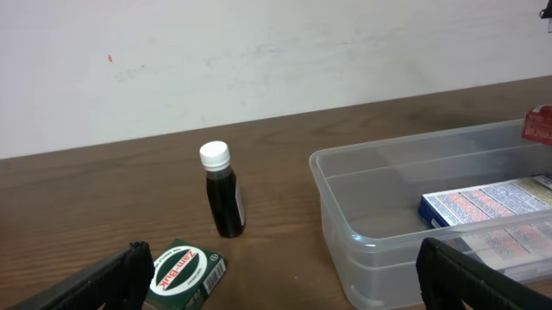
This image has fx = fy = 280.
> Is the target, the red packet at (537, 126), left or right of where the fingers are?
From what I can see, right.
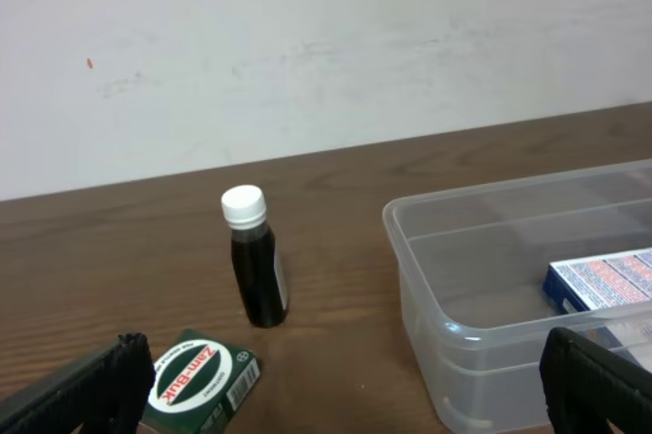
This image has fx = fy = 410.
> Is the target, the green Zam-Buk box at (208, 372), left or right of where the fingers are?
From what I can see, left.
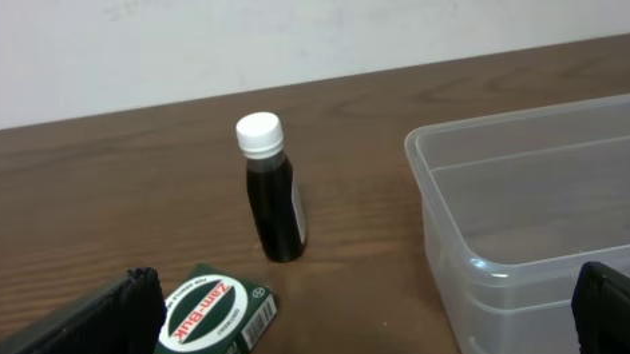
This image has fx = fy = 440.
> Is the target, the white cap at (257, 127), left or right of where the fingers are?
From what I can see, left.
